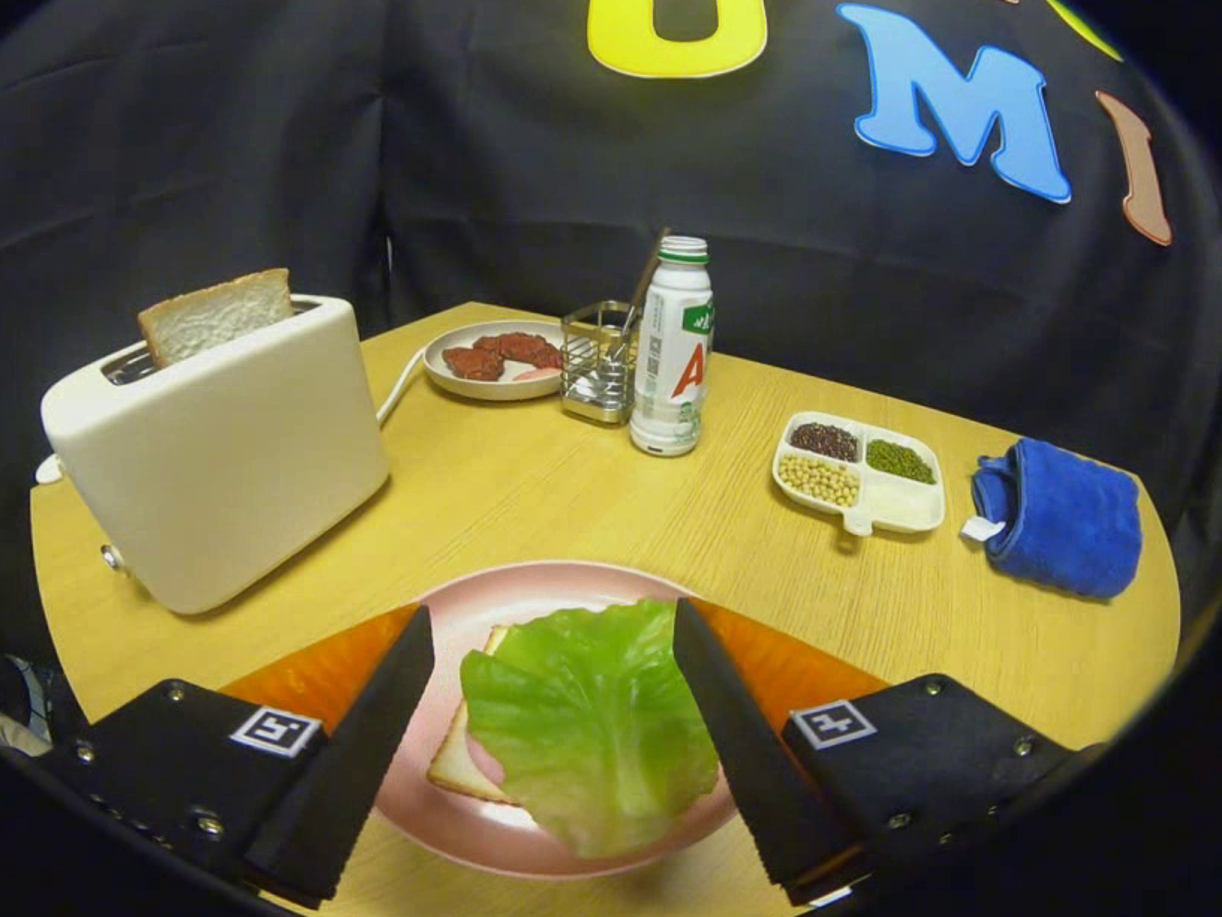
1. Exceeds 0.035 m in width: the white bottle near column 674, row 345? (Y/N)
Y.
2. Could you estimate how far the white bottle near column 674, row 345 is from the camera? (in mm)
Approximately 367 mm.
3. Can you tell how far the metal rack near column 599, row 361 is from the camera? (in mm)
Approximately 450 mm.
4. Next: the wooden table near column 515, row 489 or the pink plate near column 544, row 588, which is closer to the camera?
The pink plate.
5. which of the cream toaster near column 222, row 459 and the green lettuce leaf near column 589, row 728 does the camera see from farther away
The cream toaster.
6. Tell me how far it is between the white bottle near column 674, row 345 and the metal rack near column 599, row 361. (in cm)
Approximately 9.8 cm.
